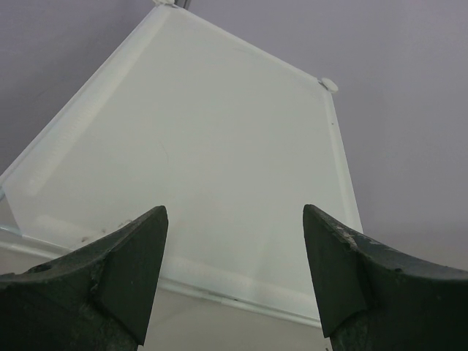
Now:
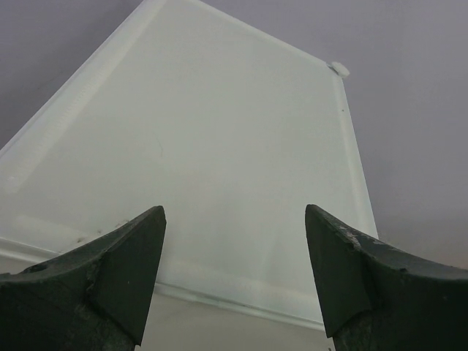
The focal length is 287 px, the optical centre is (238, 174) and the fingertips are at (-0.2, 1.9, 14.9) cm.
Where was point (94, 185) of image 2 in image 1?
[106, 188]
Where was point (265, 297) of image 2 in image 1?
[261, 293]
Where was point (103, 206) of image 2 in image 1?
[114, 207]
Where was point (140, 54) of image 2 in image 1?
[145, 66]
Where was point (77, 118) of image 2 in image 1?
[89, 125]
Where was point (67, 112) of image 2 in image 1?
[80, 120]
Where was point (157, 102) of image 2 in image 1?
[161, 111]
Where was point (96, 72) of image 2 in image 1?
[106, 83]
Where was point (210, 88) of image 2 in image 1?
[210, 99]
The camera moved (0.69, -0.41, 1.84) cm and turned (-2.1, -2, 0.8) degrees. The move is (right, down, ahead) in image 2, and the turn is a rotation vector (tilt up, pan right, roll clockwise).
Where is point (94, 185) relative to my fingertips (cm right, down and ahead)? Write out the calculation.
Match in image 1: (106, 188)
Lens distortion: small
With the camera's turn undone = (106, 188) rotated by (2.1, 2, -0.8) degrees = (118, 179)
Parallax in x = 118 - 94 = 24 px
Pixels from centre = 118 - 238 = -120 px
Depth = (focal length * move right - pixels from centre * move ahead) / parallax = (287 * 0.69 - (-120) * 1.84) / 24 = (198.03 - (-220.8)) / 24 = 418.83 / 24 = 17.5 cm
Right of the camera = (x - centre x) * depth / focal length = (94 - 238) * 17.5 / 287 = -8.8 cm
Down from the camera = (y - centre y) * depth / focal length = (185 - 174) * 17.5 / 287 = 0.7 cm
Offset = (right, down, depth) - fingertips = (-8.8, 0.7, 17.5) - (-0.2, 1.9, 14.9) = (-8.6, -1.2, 2.6) cm
Between the fingers? no
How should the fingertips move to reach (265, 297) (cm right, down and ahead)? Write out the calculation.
Match in image 1: (261, 293)
Lens distortion: small
With the camera's turn undone = (261, 293) rotated by (2.1, 2, -0.8) degrees = (272, 281)
Parallax in y = 281 - 297 = -16 px
Pixels from centre = 281 - 174 = 107 px
Depth = (focal length * move down - pixels from centre * move ahead) / parallax = (287 * (-0.41) - 107 * 1.84) / (-16) = (-117.67 - 196.88) / (-16) = -314.55 / (-16) = 19.7 cm
Right of the camera = (x - centre x) * depth / focal length = (265 - 238) * 19.7 / 287 = 1.9 cm
Down from the camera = (y - centre y) * depth / focal length = (297 - 174) * 19.7 / 287 = 8.4 cm
Offset = (right, down, depth) - fingertips = (1.9, 8.4, 19.7) - (-0.2, 1.9, 14.9) = (2.1, 6.5, 4.8) cm
Between the fingers? no
